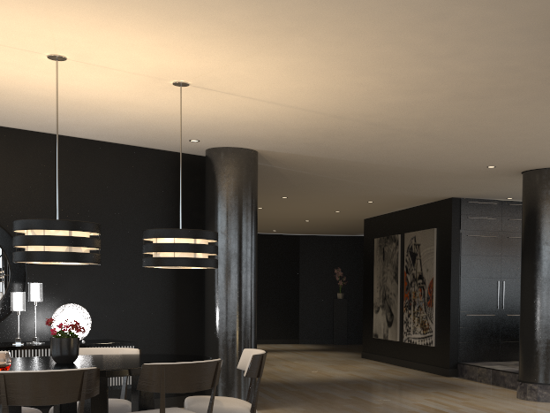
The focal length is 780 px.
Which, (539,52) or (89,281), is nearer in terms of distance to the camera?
(539,52)

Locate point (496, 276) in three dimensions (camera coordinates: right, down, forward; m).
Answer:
(3.42, 1.06, 11.83)

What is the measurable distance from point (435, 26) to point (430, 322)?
8.31m

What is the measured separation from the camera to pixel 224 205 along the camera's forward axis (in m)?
8.19

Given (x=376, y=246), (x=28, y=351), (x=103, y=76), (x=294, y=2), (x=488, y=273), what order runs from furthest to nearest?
(x=376, y=246)
(x=488, y=273)
(x=28, y=351)
(x=103, y=76)
(x=294, y=2)

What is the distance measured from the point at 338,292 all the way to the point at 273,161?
10895 millimetres

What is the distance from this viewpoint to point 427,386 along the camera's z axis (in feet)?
33.9

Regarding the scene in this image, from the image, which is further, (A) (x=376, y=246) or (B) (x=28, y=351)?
(A) (x=376, y=246)

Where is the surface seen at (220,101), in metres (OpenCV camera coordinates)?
(-0.42, -0.81, 6.36)

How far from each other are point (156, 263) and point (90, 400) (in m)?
1.07

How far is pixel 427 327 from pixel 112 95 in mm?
7525

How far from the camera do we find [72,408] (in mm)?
5343

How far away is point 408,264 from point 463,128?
20.7 feet

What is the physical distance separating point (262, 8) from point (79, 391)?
2317mm

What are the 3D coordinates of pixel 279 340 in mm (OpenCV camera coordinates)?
(95, 3324, 19246)

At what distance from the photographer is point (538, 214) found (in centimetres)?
903

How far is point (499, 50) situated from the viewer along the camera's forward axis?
16.0 ft

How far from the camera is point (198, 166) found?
8740 millimetres

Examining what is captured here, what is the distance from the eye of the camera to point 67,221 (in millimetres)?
4990

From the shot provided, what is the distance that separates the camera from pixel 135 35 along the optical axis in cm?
487

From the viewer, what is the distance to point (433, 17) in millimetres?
4364

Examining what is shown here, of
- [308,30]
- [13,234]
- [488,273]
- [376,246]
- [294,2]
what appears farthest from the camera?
[376,246]

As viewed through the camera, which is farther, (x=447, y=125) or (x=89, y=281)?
(x=89, y=281)
